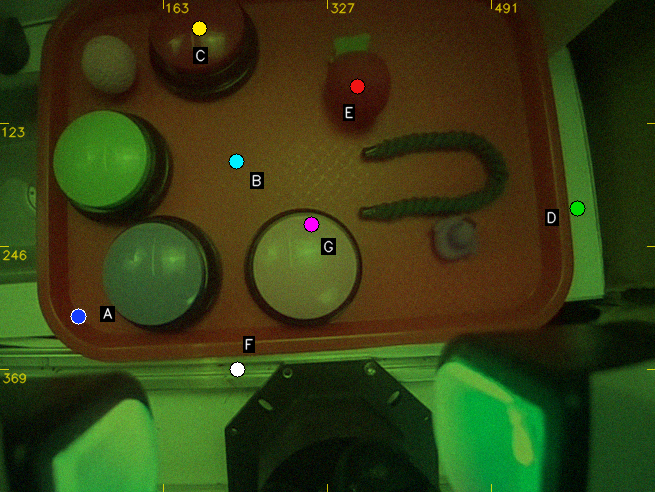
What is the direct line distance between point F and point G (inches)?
~4.9 inches
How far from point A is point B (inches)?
~6.8 inches
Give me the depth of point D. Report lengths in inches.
~12.4 inches
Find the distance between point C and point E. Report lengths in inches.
~4.8 inches
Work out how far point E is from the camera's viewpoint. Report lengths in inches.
~10.6 inches
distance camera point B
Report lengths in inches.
~11.5 inches
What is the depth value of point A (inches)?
~10.7 inches
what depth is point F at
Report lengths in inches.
~11.0 inches
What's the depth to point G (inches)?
~10.1 inches
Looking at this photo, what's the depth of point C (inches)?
~10.4 inches
